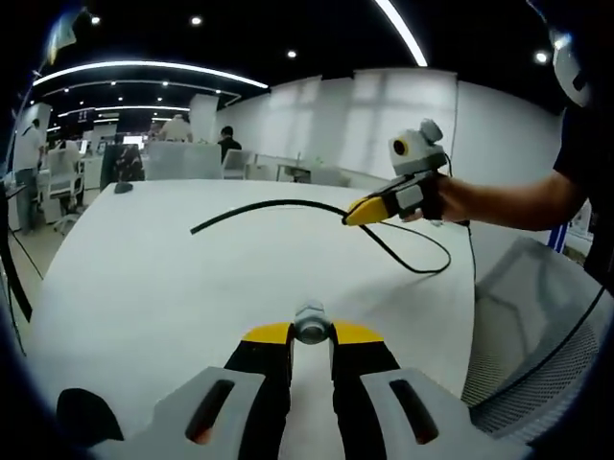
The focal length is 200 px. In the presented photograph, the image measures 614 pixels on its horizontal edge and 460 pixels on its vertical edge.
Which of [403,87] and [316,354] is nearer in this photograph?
[316,354]

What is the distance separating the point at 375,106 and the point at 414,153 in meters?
2.928

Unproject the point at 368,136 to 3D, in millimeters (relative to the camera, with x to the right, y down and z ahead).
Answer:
(848, -1381, 2614)

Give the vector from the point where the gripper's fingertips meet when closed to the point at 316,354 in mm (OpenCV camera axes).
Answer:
(2, 49, 41)

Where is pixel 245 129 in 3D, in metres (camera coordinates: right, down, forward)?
(-1.689, -2.672, 4.627)

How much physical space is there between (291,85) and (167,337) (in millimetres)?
4608

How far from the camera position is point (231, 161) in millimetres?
2653

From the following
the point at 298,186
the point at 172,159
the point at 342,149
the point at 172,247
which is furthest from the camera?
the point at 342,149

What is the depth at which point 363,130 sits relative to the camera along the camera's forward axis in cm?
265.5

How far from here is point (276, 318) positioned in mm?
191

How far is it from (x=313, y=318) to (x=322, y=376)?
2.74 inches

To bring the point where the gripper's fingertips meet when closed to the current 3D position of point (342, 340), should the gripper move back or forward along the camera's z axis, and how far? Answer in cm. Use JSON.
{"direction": "back", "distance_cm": 2.7}

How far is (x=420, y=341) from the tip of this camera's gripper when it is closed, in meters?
0.151

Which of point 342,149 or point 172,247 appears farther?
point 342,149

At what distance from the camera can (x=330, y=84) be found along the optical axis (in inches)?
112.71

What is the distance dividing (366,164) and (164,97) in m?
6.153

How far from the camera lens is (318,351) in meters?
0.160

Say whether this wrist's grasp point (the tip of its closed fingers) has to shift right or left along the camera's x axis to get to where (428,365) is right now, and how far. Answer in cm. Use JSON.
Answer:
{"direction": "right", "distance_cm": 11.5}

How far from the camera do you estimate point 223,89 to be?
407.4 centimetres

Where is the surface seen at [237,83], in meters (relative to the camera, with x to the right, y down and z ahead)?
(-1.831, -3.753, 3.883)

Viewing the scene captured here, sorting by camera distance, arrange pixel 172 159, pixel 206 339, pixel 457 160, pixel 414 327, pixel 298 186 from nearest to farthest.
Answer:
pixel 206 339 < pixel 414 327 < pixel 172 159 < pixel 298 186 < pixel 457 160

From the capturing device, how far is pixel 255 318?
18.4 cm

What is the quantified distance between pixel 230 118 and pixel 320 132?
372.5 centimetres

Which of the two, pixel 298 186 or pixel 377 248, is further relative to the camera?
pixel 298 186

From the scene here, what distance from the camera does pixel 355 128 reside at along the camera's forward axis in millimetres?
2738

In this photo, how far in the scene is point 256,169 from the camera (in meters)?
3.602

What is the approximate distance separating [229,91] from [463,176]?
221.72 inches
